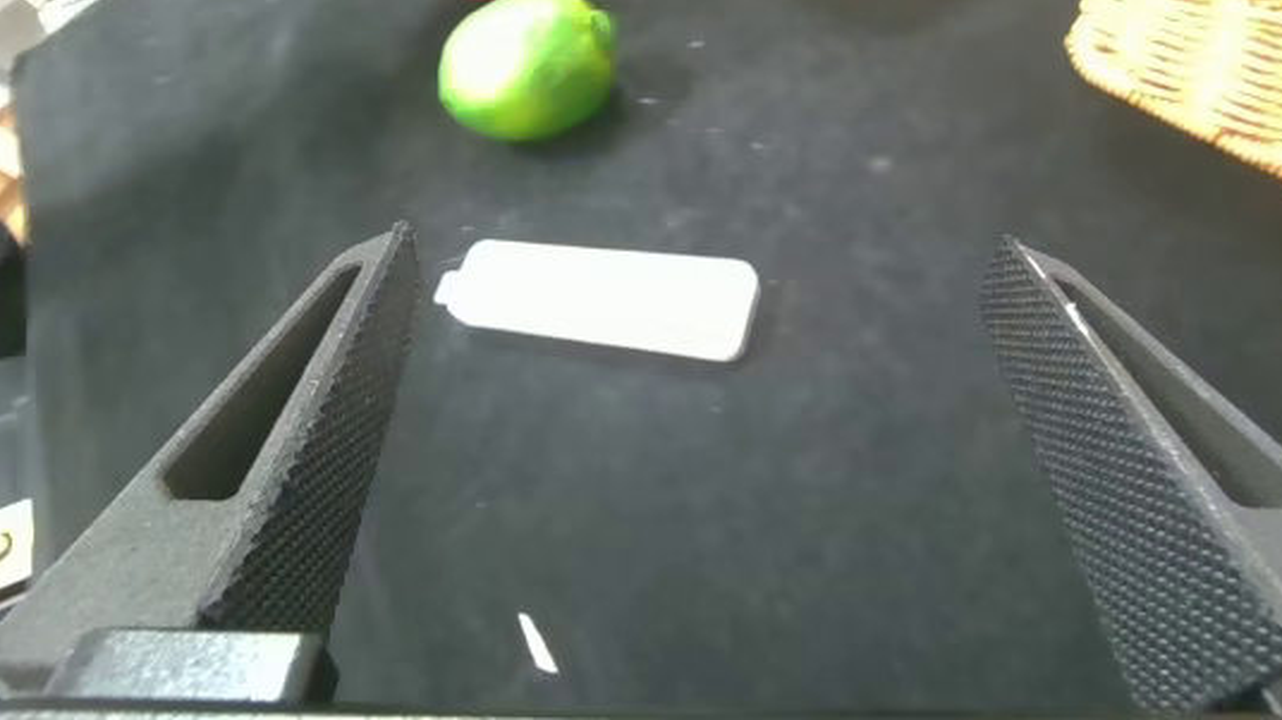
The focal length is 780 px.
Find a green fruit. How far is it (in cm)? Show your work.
Pixel: (529, 58)
Opposite edges: (441, 63), (613, 63)
Span in pixels = 613 - 441 = 172 px
Real span: about 7.6 cm
Distance = focal length * real span / span in pixels = 780 * 7.6 / 172 = 34.5 cm
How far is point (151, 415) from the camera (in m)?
0.378
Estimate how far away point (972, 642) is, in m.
0.212
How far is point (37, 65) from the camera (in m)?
0.640
